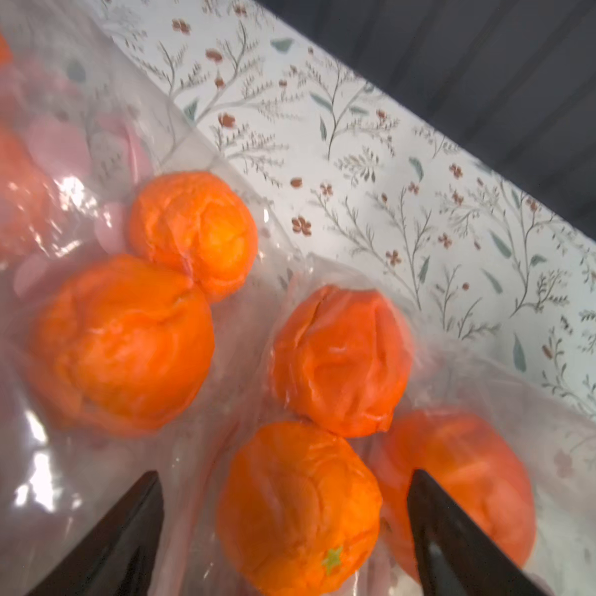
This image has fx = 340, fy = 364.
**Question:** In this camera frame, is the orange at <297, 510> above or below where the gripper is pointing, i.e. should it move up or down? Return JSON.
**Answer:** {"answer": "down"}

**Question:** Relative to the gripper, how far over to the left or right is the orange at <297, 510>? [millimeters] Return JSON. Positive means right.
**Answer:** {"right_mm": 5}

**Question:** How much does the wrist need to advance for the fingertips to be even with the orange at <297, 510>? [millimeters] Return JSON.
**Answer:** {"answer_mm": 16}

